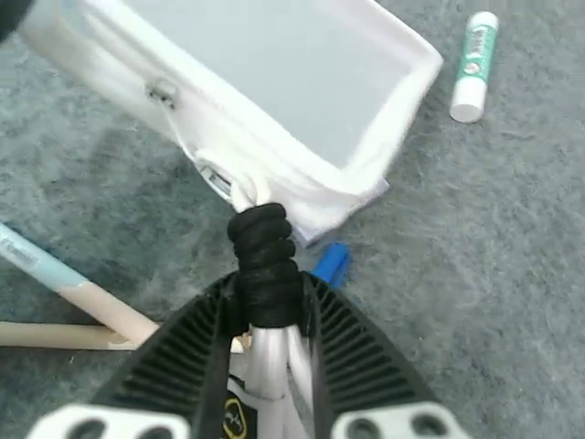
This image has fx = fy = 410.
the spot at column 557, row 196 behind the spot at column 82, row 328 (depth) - 69 millimeters
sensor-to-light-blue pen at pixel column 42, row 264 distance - 213 millimeters
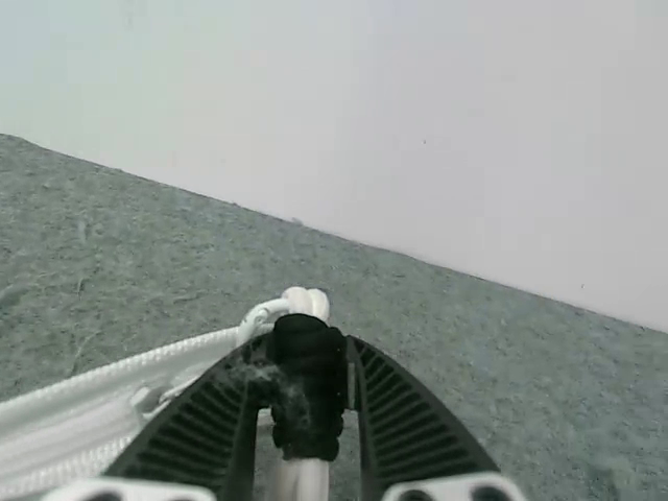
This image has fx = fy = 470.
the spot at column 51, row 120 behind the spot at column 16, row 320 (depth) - 153 millimeters
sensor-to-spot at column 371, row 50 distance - 400 millimeters
